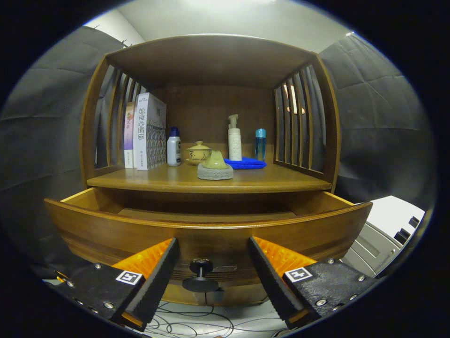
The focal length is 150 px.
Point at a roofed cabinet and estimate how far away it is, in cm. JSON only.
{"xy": [212, 60], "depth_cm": 32.5}
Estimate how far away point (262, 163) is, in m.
0.438
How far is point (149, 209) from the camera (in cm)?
40.4
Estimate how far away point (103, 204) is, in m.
0.299
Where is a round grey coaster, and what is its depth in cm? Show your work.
Position in the image: (214, 174)
Endpoints: (197, 171), (232, 173)
Size in pixels = sqrt((232 - 197)^2 + (173 - 171)^2) = 35 px
Physical size: about 7.3 cm
Distance from the camera = focal length * physical size / size in pixels = 150 * 7.3 / 35 = 31.3 cm
